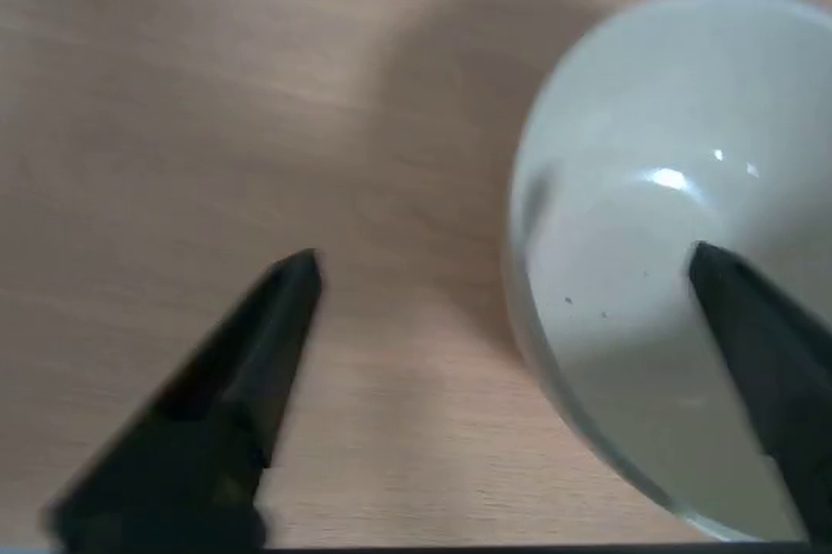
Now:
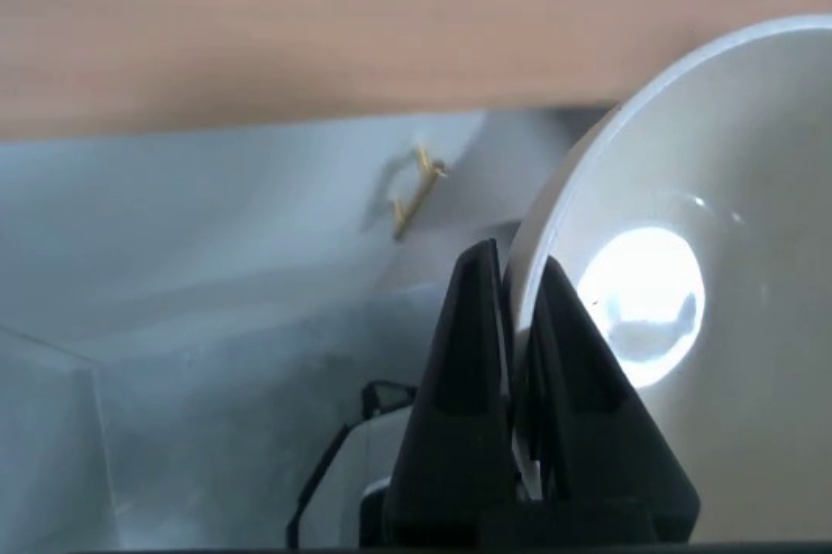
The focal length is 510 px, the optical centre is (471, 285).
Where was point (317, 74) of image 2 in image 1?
out of view
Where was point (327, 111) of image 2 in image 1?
out of view
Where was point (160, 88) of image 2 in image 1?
out of view
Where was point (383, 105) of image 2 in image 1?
out of view
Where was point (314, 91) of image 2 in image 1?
out of view
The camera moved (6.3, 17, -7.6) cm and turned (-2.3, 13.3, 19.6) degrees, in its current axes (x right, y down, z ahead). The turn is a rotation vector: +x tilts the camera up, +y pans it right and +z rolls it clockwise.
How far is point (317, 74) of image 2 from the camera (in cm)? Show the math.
In image 1: out of view, so can't triangulate
Depth ≈ 21.7 cm
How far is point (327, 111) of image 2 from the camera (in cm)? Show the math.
In image 1: out of view, so can't triangulate
Depth ≈ 21.4 cm
